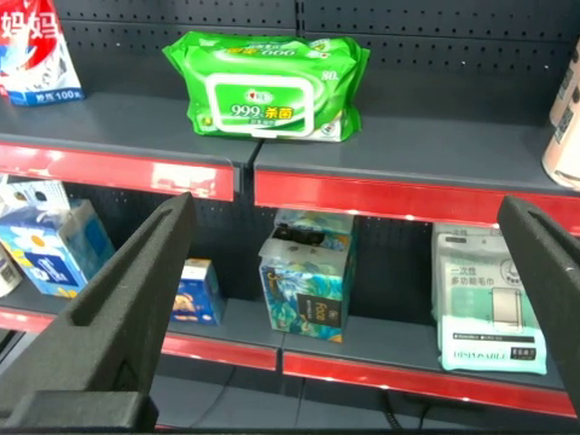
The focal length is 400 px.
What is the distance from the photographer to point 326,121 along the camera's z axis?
44.7cm

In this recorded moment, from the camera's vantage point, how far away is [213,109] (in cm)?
44.9

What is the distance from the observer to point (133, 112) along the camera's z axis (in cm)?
53.3

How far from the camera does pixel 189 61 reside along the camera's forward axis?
0.426 metres

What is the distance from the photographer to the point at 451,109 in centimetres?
51.9

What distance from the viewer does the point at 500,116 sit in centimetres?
49.9

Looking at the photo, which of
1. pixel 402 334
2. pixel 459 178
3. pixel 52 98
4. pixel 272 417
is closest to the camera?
pixel 459 178

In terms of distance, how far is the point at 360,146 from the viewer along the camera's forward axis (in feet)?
1.512

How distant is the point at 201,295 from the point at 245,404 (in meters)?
0.416

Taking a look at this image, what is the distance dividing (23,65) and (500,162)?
0.603 meters

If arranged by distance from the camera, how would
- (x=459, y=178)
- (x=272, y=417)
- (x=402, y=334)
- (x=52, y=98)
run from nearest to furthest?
(x=459, y=178) → (x=52, y=98) → (x=402, y=334) → (x=272, y=417)

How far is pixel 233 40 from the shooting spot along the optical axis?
455 millimetres

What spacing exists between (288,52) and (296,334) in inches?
18.77

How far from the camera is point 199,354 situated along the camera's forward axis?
0.705m

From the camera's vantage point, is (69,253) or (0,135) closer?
(0,135)

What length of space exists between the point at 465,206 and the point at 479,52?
30.1cm

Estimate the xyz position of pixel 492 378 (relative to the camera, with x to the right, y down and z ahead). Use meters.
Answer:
(0.340, 0.271, 0.632)

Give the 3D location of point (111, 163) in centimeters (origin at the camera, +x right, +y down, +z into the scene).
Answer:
(-20.5, -6.1, 47.4)

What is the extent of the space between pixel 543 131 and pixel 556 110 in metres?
0.028

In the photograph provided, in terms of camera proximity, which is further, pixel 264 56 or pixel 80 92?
pixel 80 92

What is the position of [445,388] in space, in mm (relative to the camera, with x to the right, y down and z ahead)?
(267, 295, 654)

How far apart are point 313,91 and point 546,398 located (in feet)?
2.062

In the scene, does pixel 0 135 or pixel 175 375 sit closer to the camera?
pixel 0 135
